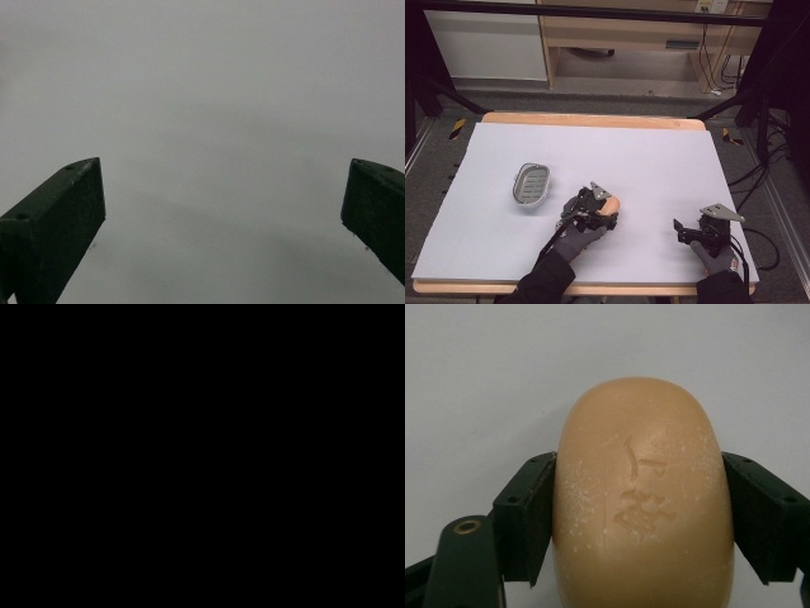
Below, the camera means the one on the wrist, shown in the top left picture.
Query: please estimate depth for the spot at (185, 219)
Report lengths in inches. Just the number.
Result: 4.8
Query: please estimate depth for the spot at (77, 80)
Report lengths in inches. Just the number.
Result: 7.0
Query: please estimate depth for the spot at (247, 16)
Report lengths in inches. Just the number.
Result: 8.8
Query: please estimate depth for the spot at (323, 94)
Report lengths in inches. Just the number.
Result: 6.6
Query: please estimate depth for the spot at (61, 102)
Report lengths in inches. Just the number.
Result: 6.5
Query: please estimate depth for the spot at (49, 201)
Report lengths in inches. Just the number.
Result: 2.5
